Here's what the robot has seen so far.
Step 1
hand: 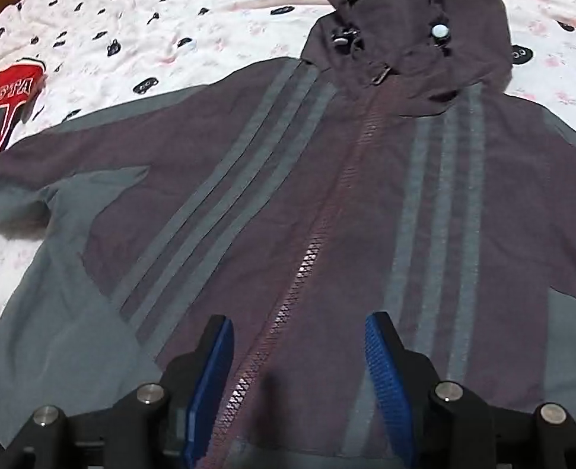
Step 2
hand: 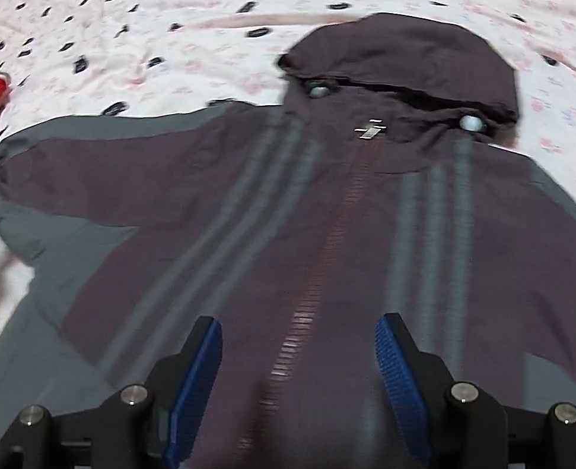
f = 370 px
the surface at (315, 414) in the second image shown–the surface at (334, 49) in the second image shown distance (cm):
32.0
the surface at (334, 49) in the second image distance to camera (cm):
33.0
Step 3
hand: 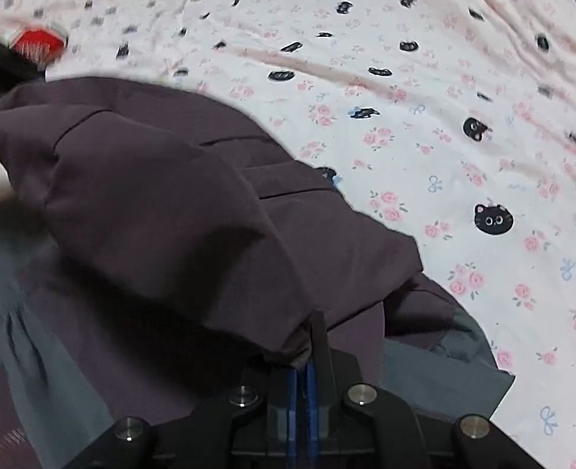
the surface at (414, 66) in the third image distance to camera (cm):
46.2
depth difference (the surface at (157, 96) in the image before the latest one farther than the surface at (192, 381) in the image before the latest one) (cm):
28.2
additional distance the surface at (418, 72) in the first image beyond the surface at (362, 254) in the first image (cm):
5.4
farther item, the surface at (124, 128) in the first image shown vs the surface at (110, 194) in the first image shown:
surface at (124, 128) in the first image shown
